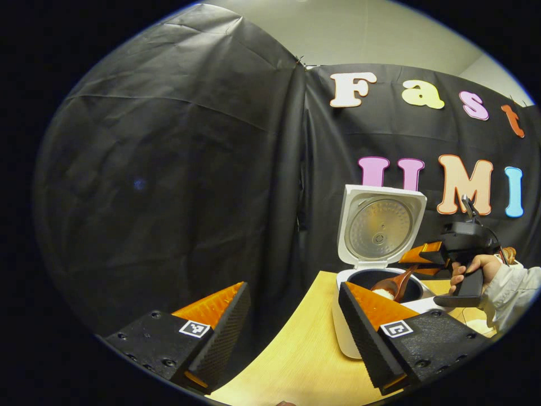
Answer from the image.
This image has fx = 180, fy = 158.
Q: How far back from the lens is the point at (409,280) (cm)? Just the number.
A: 32.1
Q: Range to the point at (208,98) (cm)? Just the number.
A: 36.3
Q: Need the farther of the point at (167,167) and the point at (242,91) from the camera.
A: point at (242,91)
